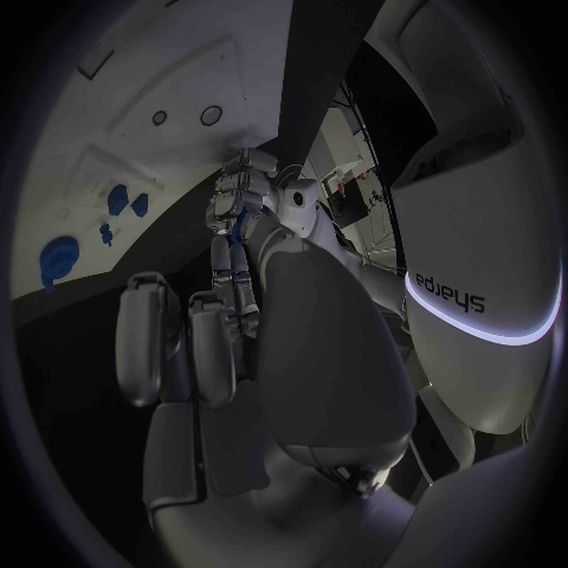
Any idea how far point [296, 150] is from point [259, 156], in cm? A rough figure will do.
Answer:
The distance is about 15 cm.
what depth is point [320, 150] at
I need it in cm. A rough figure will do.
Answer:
Looks like 121 cm.
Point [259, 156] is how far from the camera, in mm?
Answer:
Point [259, 156] sits about 183 mm away.
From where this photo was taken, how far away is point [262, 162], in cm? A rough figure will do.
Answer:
19 cm, roughly.
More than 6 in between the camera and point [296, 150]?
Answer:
Yep.
